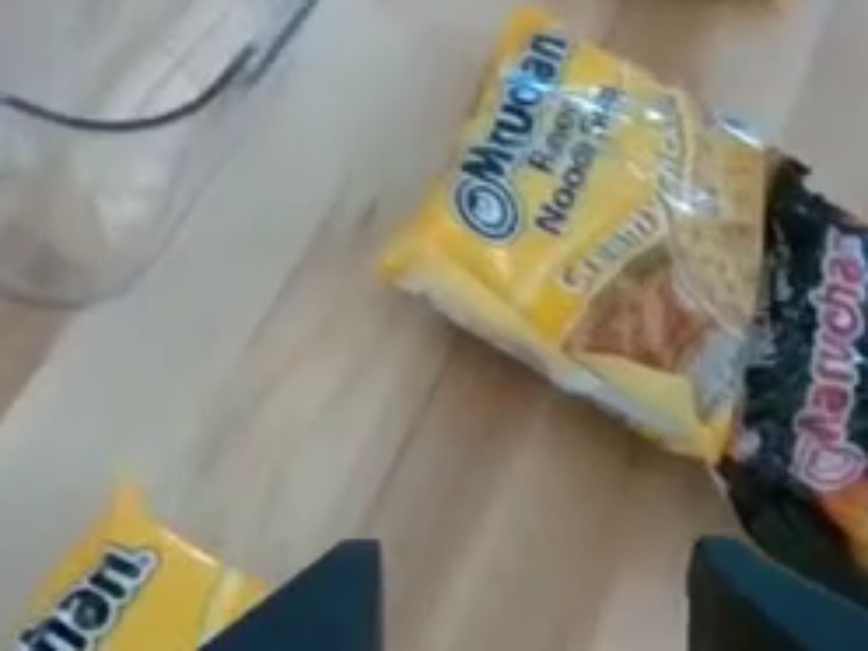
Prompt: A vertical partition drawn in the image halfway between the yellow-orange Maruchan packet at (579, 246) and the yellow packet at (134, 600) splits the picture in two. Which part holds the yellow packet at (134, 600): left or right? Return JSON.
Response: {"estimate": "left"}

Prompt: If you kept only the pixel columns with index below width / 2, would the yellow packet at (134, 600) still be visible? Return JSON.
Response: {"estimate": "yes"}

